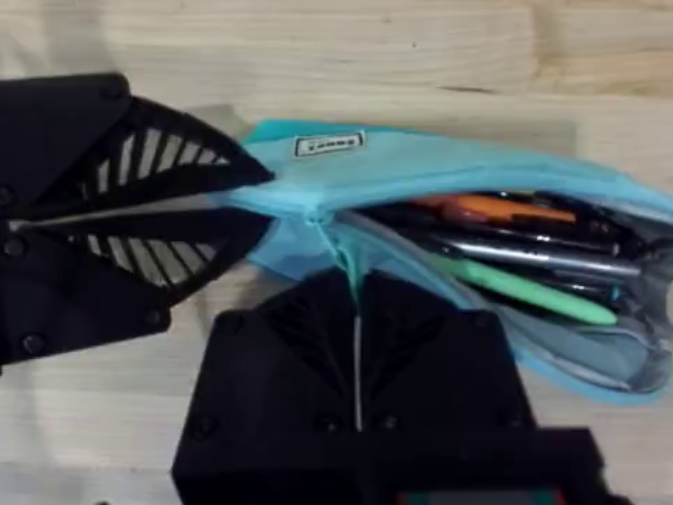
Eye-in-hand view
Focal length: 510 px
Do you think the light blue bag seen at (487, 267) or the point at (189, 291) is closer to the camera?
[A] the light blue bag seen at (487, 267) [B] the point at (189, 291)
B
What distance separates the point at (516, 25) from the camera?
[A] 10 cm [B] 17 cm [C] 45 cm [D] 27 cm
D
depth from camera for the point at (268, 274)
[A] 53 cm [B] 29 cm [C] 9 cm [D] 16 cm
B
Which is nearer to the camera, would you say: the point at (477, 316) or the point at (181, 372)?
[A] the point at (181, 372) [B] the point at (477, 316)
B
Depth reading at the point at (453, 331)?
[A] 16 cm [B] 33 cm [C] 4 cm [D] 8 cm
A
